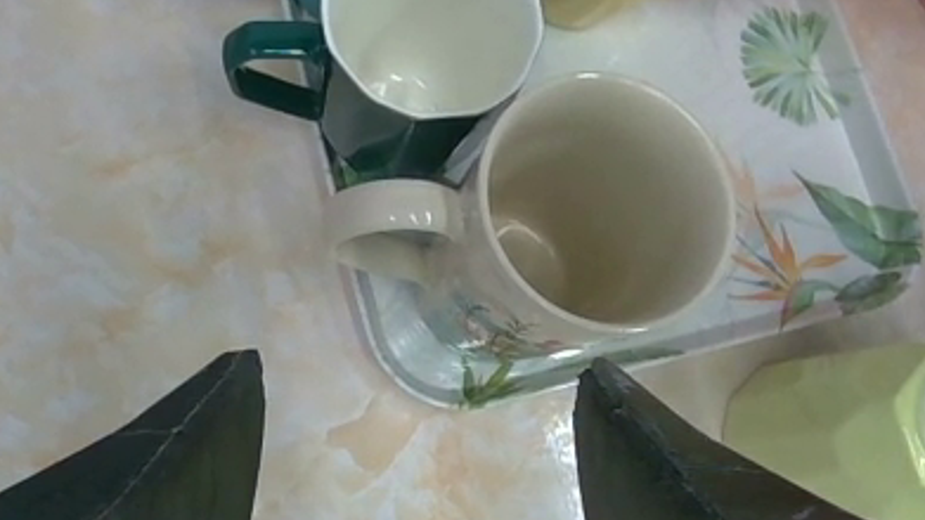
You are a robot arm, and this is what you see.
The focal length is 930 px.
Suppose the image were accidentally flipped horizontally. Would the beige mug seen at column 587, row 228 then show up to the left or right of the dark green mug seen at column 424, row 43?

left

If someone pokes the left side of the dark green mug seen at column 424, row 43 from the camera's perspective, does it slide closer or farther with respect to the beige mug seen at column 587, row 228?

closer

Which side of the image, right or left, is farther from the tray seen at column 755, row 55?

left

